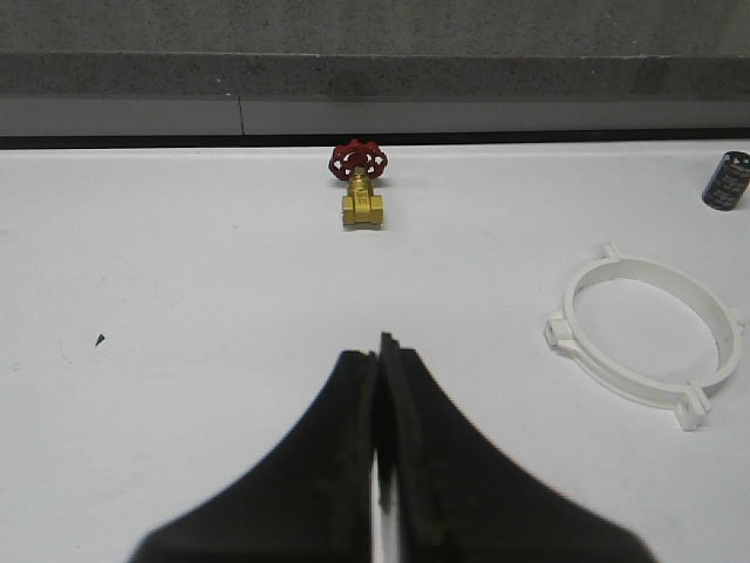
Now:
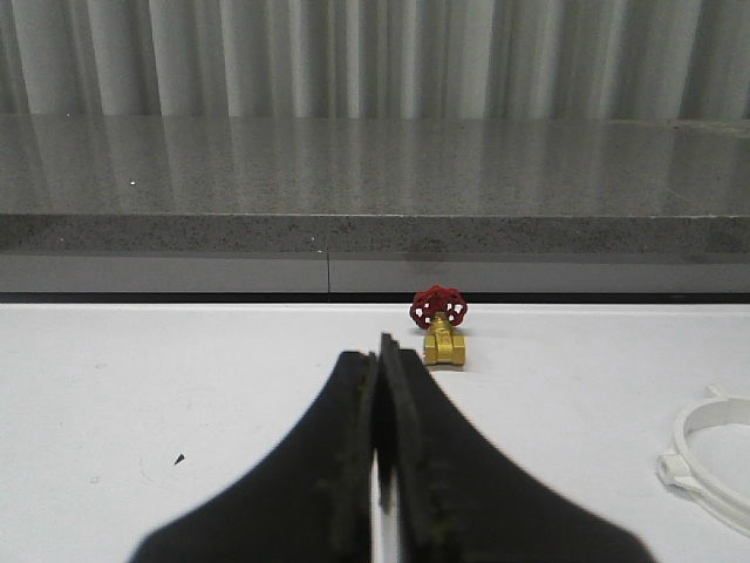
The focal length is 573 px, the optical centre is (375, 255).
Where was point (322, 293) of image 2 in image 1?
[235, 136]
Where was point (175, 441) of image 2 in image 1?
[92, 320]
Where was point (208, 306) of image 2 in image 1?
[110, 153]
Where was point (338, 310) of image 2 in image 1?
[254, 156]
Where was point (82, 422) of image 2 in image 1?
out of view
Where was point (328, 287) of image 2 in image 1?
[241, 129]
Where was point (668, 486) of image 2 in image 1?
[552, 346]
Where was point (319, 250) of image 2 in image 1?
[227, 93]
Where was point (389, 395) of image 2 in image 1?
on the gripper
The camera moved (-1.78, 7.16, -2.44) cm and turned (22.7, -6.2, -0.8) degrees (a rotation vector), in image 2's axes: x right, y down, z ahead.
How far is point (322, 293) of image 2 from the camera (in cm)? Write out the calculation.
Same point in image 1: (235, 136)
Lens distortion: small
Without the rotation = (235, 136) rotated by (-22.7, 6.2, 0.8) degrees = (300, 365)
Shift in y = 365 - 293 = 72 px
Pixels from centre = 365 - 255 = 110 px
Depth = (focal length · move down - pixels from centre · move ahead) / shift = (573 · 7.16 - 110 · (-2.44)) / 72 = (4102.68 - (-268.4)) / 72 = 4371.08 / 72 = 60.7 cm
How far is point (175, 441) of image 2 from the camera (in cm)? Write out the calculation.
Same point in image 1: (92, 320)
Lens distortion: small
Without the rotation = (92, 320) rotated by (-22.7, 6.2, 0.8) degrees = (132, 561)
Shift in y = 561 - 441 = 120 px
Pixels from centre = 561 - 255 = 306 px
Depth = (focal length · move down - pixels from centre · move ahead) / shift = (573 · 7.16 - 306 · (-2.44)) / 120 = (4102.68 - (-746.64)) / 120 = 4849.32 / 120 = 40.4 cm
